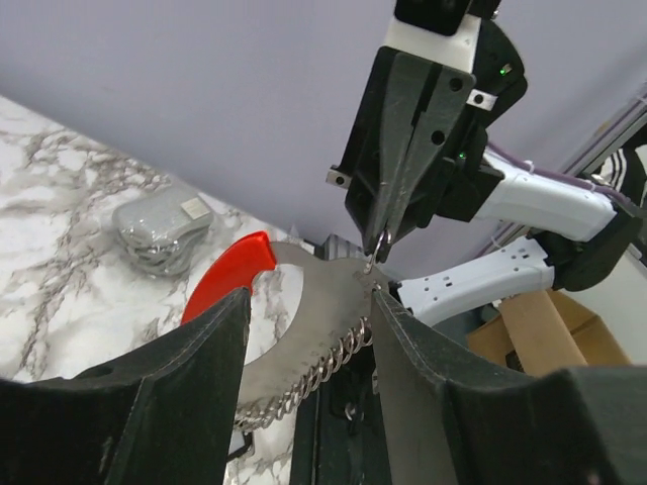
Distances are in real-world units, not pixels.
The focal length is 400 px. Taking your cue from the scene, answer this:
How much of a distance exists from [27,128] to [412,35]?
648 mm

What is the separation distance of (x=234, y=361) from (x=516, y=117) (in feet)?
2.318

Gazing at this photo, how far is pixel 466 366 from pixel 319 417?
19.45 inches

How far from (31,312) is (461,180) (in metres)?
0.467

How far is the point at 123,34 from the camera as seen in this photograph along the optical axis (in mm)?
618

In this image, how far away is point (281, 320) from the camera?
0.611 metres

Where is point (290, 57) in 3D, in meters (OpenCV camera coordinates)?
(-0.057, -0.303, 0.627)

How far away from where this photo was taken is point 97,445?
0.178 ft

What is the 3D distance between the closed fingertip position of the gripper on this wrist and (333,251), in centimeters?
66.1

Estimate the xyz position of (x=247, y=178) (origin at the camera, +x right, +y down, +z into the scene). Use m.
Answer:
(-0.152, -0.133, 0.762)

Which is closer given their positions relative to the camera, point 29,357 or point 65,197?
point 29,357

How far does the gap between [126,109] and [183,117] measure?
9.9 cm

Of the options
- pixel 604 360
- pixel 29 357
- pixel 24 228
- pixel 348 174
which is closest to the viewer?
pixel 348 174

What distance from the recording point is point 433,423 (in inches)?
2.37

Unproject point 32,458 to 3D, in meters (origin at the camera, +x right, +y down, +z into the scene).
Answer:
(-0.032, 0.023, 0.043)

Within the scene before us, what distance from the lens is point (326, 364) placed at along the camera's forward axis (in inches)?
8.55

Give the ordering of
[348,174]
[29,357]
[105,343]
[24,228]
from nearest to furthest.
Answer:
1. [348,174]
2. [29,357]
3. [105,343]
4. [24,228]

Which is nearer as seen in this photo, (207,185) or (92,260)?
(92,260)

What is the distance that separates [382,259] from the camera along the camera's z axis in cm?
20.5

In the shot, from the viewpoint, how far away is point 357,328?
8.21 inches

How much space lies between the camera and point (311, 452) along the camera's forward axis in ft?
1.594

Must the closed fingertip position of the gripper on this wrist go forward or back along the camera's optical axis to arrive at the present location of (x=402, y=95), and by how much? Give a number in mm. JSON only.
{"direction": "forward", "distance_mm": 79}

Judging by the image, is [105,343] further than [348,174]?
Yes

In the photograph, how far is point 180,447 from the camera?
0.249 feet

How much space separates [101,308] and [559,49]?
750 mm

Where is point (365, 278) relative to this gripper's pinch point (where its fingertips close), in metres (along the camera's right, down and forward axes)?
(0.027, -0.003, 0.055)

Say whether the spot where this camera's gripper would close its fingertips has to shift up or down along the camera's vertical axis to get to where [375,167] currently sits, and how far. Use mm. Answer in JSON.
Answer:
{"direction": "up", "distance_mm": 70}
